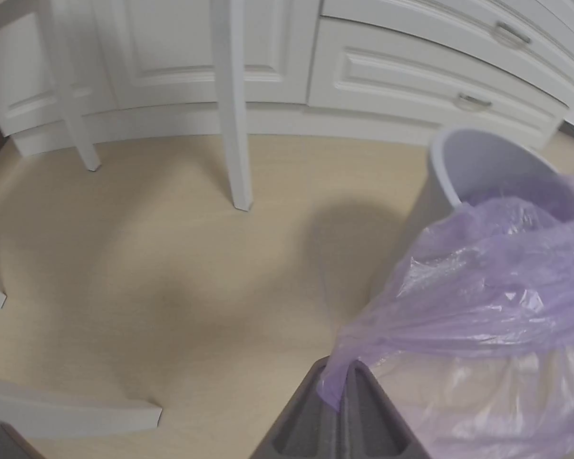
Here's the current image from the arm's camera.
The camera depth at the spot at pixel (189,36) is 36.3 centimetres.
The direct distance between the spot at pixel (374,213) and the spot at pixel (287,286) works out to 21.5 centimetres.
The distance between the lens and the spot at pixel (169,112) is 49.0 centimetres.
Looking through the camera, the spot at pixel (440,64) is about 38.8 centimetres away.
Of the spot at pixel (374,213) and the spot at pixel (287,286), the one farther from the camera is the spot at pixel (374,213).
